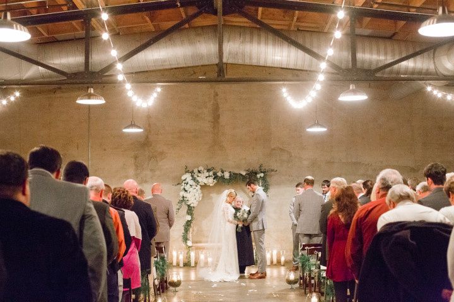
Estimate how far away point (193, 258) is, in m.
11.594
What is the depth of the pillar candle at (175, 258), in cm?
1160.9
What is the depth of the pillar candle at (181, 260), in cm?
1144.5
